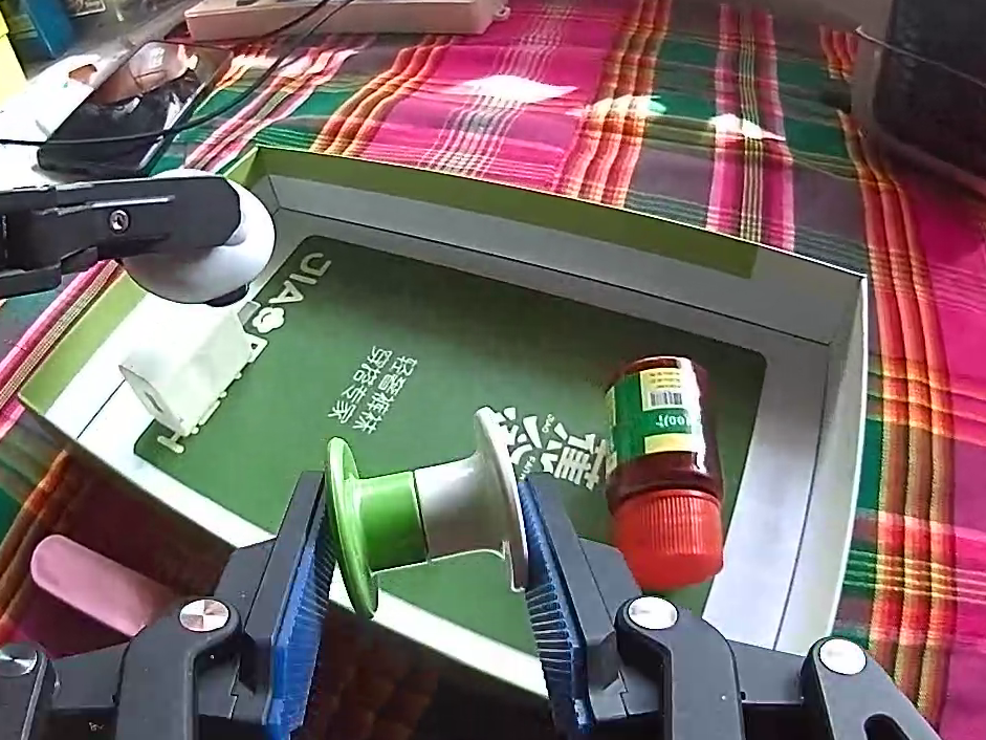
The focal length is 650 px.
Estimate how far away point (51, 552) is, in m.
0.16
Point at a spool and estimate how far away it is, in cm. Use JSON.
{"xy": [402, 518], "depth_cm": 10.5}
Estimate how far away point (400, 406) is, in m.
0.21
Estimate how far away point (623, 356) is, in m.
0.20
